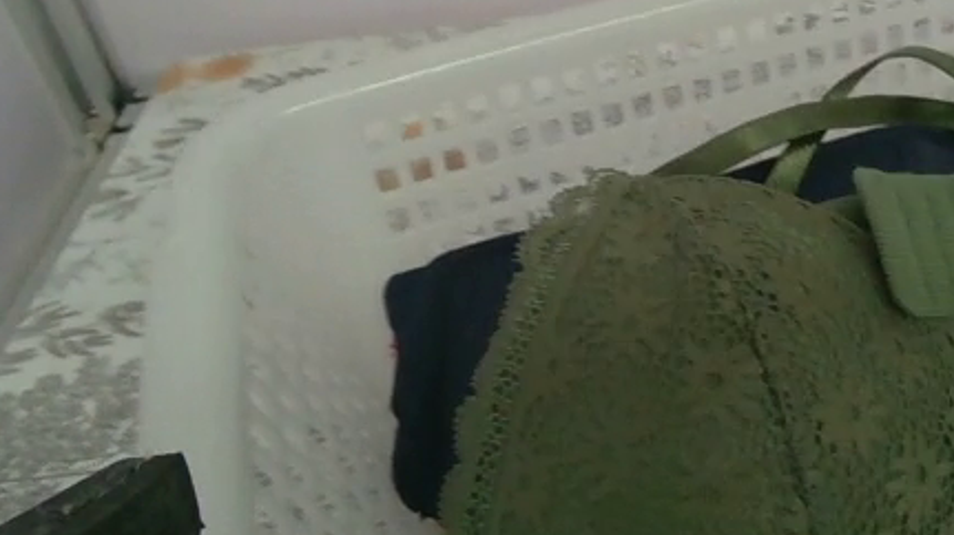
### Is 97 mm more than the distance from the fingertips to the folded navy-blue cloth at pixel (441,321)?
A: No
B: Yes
A

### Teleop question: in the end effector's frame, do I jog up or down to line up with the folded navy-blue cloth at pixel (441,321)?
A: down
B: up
A

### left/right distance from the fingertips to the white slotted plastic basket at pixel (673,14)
right: 12 mm

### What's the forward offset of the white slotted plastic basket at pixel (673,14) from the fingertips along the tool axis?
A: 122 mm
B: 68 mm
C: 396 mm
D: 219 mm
D

